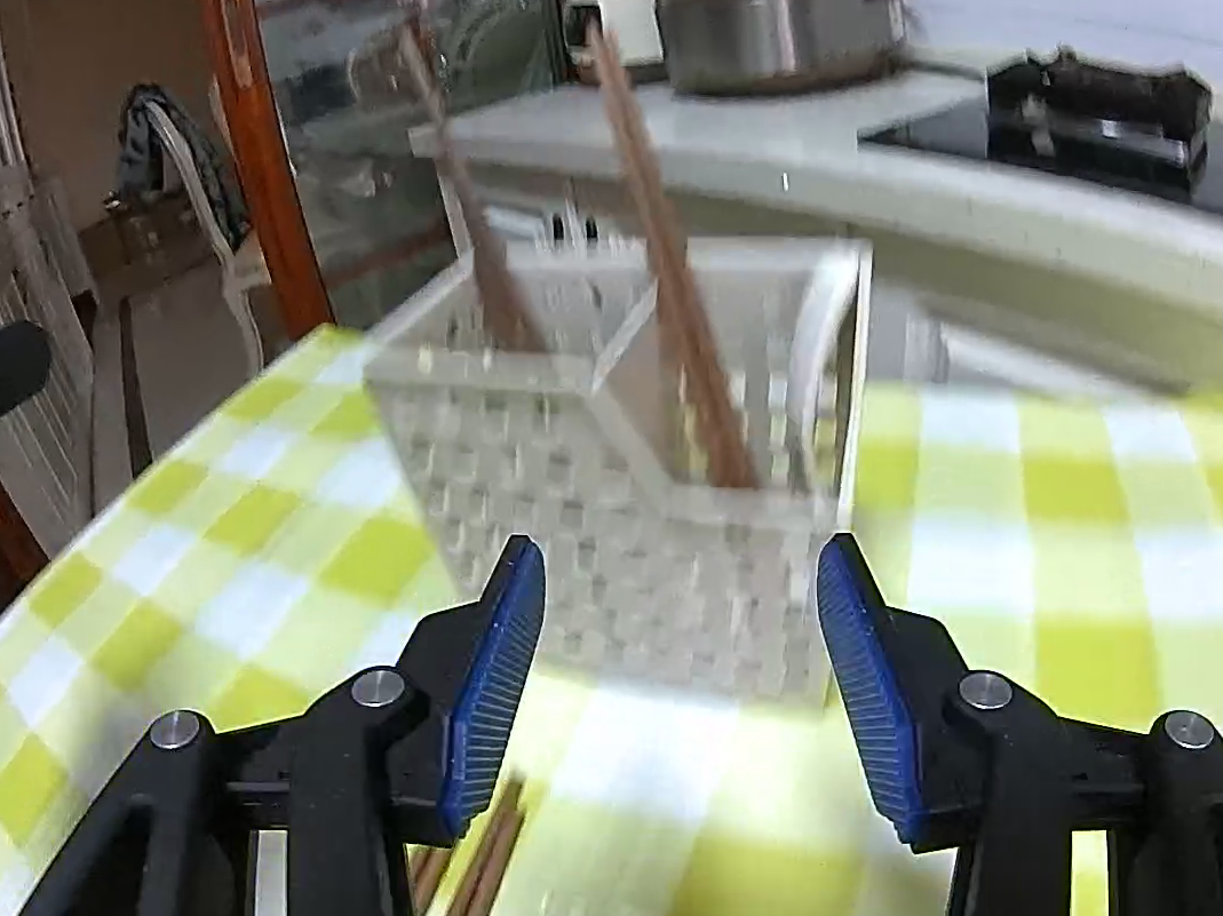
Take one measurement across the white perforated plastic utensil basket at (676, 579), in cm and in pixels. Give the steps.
Physical size ≈ 16.2 cm
Edge pixels: (592, 671), (623, 245)
Size in pixels = √((623 - 592)² + (671 - 245)²) = 427 px
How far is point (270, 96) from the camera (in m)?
0.946
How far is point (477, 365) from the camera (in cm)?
18.8
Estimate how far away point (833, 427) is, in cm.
22.3
